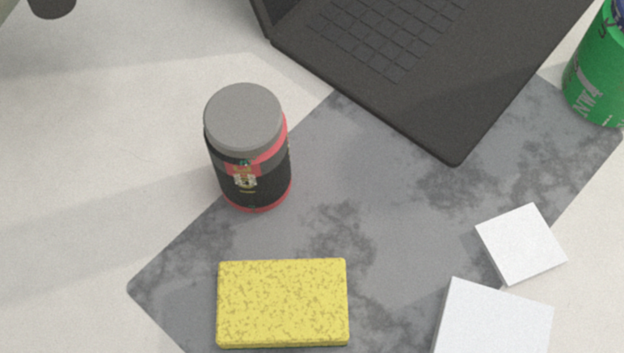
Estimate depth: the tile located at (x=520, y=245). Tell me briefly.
From the viewpoint of this photo, the tile located at (x=520, y=245) is 21.7 inches away.
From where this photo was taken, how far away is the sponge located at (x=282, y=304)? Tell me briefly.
From the viewpoint of this photo, the sponge located at (x=282, y=304) is 20.2 inches away.
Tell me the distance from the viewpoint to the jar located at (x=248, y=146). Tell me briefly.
The jar located at (x=248, y=146) sits 18.4 inches from the camera.
